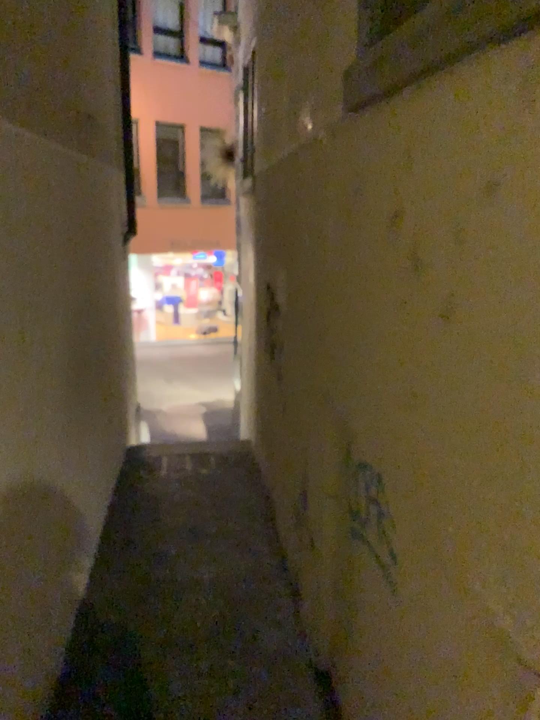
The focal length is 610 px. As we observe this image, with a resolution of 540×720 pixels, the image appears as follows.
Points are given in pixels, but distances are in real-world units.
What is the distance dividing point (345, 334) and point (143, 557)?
260 cm

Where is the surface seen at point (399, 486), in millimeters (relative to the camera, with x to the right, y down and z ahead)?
(381, 392, 1771)

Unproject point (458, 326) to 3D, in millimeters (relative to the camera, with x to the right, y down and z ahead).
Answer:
(415, -57, 1329)

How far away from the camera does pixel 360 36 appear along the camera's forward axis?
192cm

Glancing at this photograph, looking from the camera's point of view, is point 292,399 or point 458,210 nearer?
point 458,210

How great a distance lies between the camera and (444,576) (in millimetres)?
1517

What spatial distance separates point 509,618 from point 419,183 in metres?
1.01

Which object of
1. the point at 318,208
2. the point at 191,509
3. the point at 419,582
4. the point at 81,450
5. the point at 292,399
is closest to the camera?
the point at 419,582

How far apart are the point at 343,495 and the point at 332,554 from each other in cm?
40

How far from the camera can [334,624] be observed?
9.12 feet

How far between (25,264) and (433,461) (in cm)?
197

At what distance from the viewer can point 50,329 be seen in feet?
10.1

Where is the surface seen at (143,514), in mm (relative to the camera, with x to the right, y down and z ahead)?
(-984, 1276, 4762)

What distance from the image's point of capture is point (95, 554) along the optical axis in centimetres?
410

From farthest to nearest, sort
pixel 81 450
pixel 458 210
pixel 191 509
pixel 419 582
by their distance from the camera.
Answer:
pixel 191 509 > pixel 81 450 > pixel 419 582 > pixel 458 210

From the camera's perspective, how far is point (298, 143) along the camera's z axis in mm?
3068

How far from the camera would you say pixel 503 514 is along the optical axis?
115 cm

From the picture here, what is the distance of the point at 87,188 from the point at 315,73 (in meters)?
2.21

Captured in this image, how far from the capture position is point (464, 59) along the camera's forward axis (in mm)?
1250

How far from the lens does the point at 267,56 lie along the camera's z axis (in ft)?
12.8

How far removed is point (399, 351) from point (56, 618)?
2389mm

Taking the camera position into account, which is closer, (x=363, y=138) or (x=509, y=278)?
(x=509, y=278)
